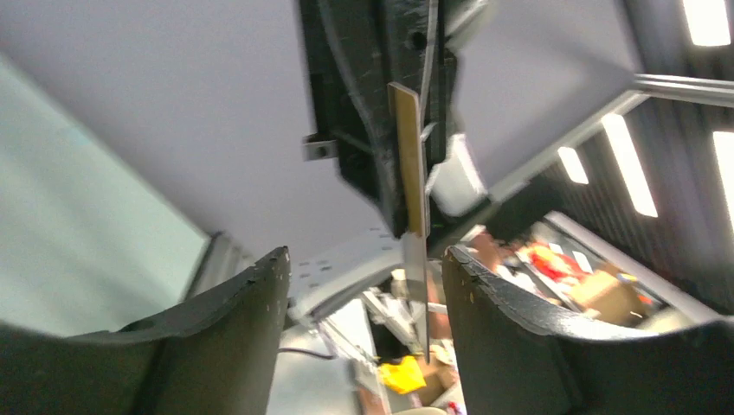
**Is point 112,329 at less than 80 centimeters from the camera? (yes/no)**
Yes

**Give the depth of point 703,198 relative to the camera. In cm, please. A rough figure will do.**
About 282 centimeters

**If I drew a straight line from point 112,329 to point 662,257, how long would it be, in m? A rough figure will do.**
About 4.56 meters

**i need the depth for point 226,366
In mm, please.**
About 83 millimeters

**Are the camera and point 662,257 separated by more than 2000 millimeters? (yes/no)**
Yes

